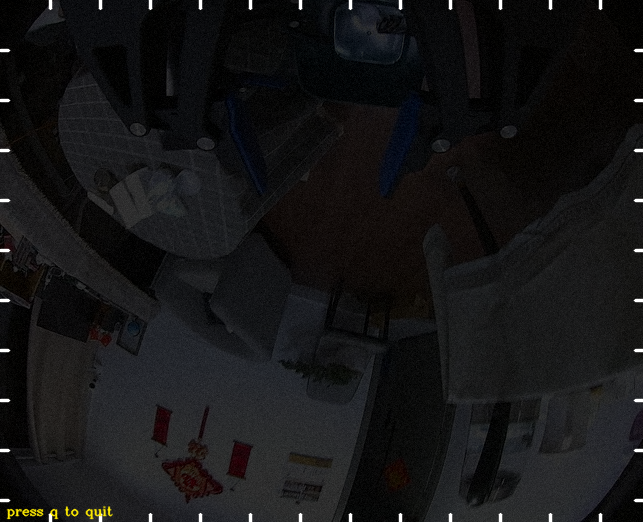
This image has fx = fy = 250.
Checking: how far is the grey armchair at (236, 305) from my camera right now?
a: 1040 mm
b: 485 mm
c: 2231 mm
a
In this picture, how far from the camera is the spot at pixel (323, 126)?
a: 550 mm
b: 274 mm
a
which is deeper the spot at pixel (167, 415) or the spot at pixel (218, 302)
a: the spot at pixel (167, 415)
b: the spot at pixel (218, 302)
a
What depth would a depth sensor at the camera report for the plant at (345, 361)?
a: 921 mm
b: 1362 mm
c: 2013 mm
b
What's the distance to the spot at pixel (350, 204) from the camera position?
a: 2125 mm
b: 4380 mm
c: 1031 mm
c
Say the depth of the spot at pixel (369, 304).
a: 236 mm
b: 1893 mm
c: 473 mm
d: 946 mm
b
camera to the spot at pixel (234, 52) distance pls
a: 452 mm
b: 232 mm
b
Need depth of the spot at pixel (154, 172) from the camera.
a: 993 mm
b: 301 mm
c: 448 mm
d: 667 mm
b
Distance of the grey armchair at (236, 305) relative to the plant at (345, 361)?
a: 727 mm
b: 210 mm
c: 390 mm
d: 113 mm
a
